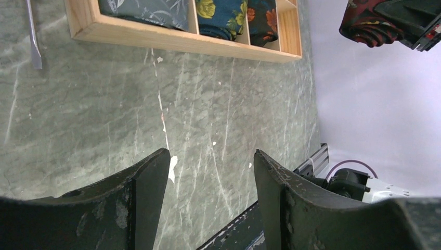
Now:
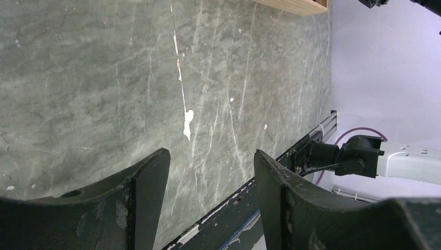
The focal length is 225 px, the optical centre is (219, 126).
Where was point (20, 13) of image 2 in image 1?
[34, 94]
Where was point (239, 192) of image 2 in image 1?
[226, 229]
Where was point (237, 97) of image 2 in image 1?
[220, 140]
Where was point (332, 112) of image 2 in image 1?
[322, 145]
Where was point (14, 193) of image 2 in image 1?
hidden
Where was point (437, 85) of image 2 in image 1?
[415, 118]
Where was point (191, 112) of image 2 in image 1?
[175, 157]
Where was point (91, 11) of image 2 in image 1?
[89, 85]
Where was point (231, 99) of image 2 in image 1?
[214, 143]
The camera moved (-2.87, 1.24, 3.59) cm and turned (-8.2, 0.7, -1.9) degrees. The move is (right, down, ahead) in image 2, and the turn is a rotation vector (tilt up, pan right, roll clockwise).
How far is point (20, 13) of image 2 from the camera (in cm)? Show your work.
Same point in image 1: (34, 94)
Lens distortion: small
With the camera's turn undone = (34, 94) rotated by (8.2, -0.7, 1.9) degrees = (25, 53)
Parallax in y = 53 − 13 = 40 px
Pixels from centre = 53 − 126 = -73 px
Depth = (focal length × move down − pixels from centre × move ahead) / parallax = (225 × 1.24 − (-73) × 3.59) / 40 = (279 − (-262.07)) / 40 = 541.07 / 40 = 13.5 cm
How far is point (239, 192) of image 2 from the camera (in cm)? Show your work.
Same point in image 1: (226, 229)
Lens distortion: small
With the camera's turn undone = (226, 229) rotated by (8.2, -0.7, 1.9) degrees = (220, 192)
Parallax in x = 220 − 239 = -19 px
Pixels from centre = 220 − 219 = 1 px
Depth = (focal length × move right − pixels from centre × move ahead) / parallax = (225 × (-2.87) − 1 × 3.59) / (-19) = (-645.75 − 3.59) / (-19) = -649.34 / (-19) = 34.2 cm
